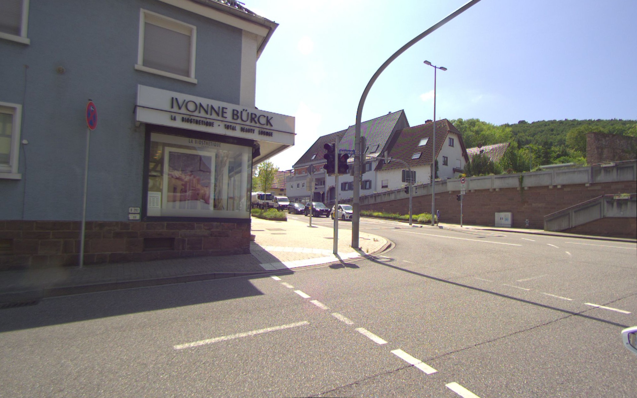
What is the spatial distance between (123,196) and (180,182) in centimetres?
148

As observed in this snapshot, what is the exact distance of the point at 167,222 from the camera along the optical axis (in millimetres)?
8091

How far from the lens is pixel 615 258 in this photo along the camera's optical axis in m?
9.76

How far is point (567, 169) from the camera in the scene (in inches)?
1034

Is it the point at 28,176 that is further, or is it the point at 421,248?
the point at 421,248

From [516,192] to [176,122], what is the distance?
101 feet

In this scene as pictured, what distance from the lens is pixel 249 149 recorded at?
9330 millimetres

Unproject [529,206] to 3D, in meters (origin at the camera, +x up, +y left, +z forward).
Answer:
(-0.40, -18.50, 28.95)

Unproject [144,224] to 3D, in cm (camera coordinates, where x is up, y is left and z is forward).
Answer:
(-53, 426, 789)

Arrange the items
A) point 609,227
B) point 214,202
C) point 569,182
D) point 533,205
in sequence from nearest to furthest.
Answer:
1. point 214,202
2. point 609,227
3. point 569,182
4. point 533,205

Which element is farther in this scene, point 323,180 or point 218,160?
point 323,180

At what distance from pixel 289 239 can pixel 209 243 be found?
11.1 feet

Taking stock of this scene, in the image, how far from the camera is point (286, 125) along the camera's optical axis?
9.32 meters

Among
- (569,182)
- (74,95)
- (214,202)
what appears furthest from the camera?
(569,182)

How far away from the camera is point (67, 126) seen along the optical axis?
7.11 m

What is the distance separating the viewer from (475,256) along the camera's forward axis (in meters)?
9.75

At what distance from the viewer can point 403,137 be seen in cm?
5042

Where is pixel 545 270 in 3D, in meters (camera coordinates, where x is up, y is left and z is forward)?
(-1.55, -5.25, 7.63)

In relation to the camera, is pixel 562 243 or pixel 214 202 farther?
pixel 562 243

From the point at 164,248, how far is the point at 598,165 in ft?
98.8

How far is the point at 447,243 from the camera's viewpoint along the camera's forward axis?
508 inches

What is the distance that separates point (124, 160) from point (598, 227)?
28.1m

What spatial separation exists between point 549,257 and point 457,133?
1601 inches
